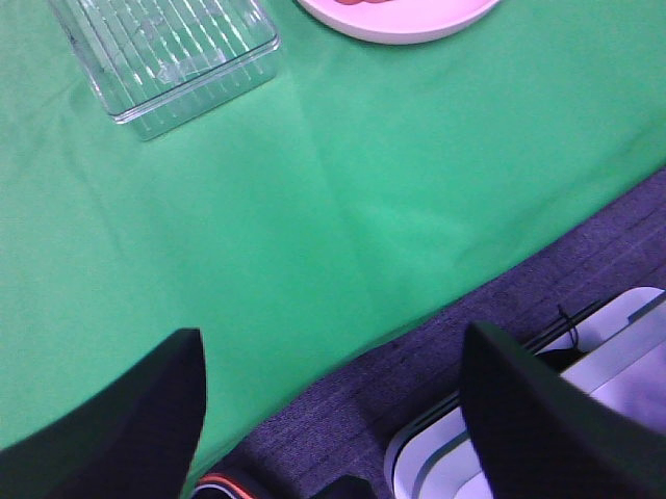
Which would the camera see as farther away: the spot at x=603, y=59 or the spot at x=96, y=304?

The spot at x=603, y=59 lies farther out.

Let me know the depth of the spot at x=52, y=127.

The depth is 15.5 in.

How far away does the spot at x=356, y=355 sit from the point where this was shot?

The camera is 13.7 in from the spot at x=356, y=355.

Work out how far the spot at x=297, y=33 is from the camera's viewpoint.

Around 16.5 in.

depth of the spot at x=222, y=331

Close to 13.7 in.

